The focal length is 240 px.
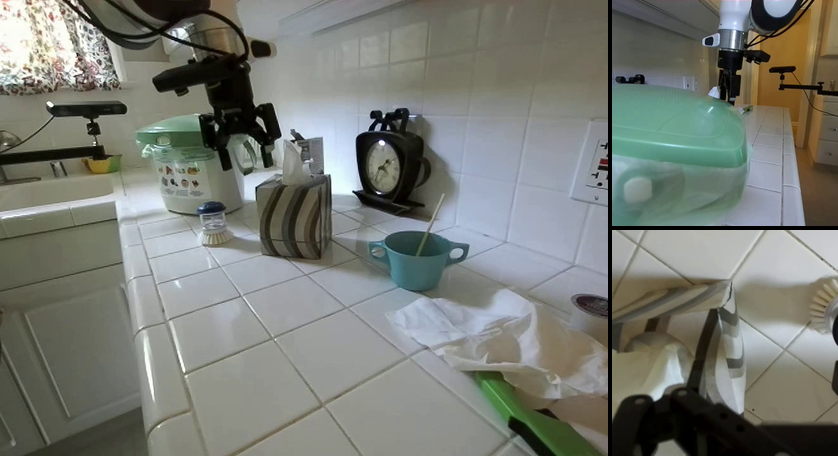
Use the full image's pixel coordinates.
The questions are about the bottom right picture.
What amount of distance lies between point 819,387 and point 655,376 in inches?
9.73

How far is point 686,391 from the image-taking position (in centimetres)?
11.6

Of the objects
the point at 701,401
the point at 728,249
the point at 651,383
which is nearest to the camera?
the point at 701,401

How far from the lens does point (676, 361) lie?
0.582 feet

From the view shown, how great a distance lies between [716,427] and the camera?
3.38 inches

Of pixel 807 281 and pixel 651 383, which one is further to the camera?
pixel 807 281

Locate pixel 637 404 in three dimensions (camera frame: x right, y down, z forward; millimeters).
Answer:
(-38, 27, 105)

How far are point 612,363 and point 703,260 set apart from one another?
0.535 ft

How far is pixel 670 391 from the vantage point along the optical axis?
0.12 m

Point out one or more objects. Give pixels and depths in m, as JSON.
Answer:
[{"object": "box", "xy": [688, 321], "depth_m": 0.178}]

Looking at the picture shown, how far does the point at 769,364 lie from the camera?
0.33m

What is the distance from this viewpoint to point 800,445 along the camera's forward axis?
0.09 metres

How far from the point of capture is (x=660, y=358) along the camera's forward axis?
0.17m

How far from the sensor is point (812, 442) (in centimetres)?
8.7

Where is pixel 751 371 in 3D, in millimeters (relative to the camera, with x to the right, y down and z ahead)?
(36, 40, 335)

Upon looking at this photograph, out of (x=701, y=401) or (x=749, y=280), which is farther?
(x=749, y=280)

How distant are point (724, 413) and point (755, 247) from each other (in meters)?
0.23

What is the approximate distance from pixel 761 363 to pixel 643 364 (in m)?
0.19
